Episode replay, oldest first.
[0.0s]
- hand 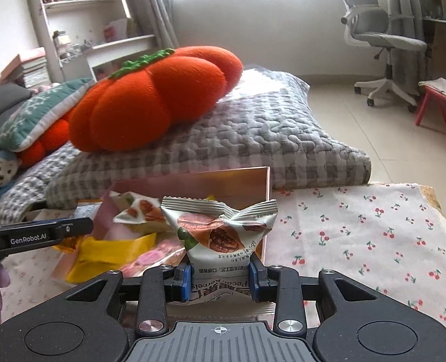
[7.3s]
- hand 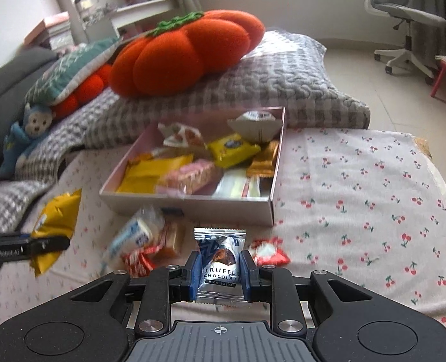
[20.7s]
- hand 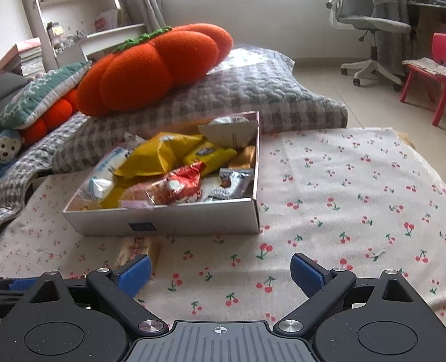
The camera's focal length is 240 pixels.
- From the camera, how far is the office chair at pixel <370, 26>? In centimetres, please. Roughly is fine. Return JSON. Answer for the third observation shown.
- {"estimate_cm": 107}
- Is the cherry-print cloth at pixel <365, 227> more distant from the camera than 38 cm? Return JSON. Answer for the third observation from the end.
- {"estimate": false}
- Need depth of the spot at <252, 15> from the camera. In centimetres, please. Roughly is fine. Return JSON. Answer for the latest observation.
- {"estimate_cm": 173}
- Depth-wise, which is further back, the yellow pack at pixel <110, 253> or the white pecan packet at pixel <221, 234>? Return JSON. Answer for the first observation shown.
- {"estimate": "yellow pack"}
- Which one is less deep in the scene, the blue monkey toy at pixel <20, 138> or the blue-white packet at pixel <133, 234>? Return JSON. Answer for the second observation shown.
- {"estimate": "blue-white packet"}
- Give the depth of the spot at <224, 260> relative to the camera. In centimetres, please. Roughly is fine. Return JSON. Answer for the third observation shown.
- {"estimate_cm": 21}
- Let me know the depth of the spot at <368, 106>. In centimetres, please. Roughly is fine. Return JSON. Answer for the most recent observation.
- {"estimate_cm": 112}
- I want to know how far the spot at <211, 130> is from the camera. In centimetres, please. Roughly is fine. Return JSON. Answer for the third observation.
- {"estimate_cm": 32}
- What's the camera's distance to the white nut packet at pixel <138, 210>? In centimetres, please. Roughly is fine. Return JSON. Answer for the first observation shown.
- {"estimate_cm": 28}
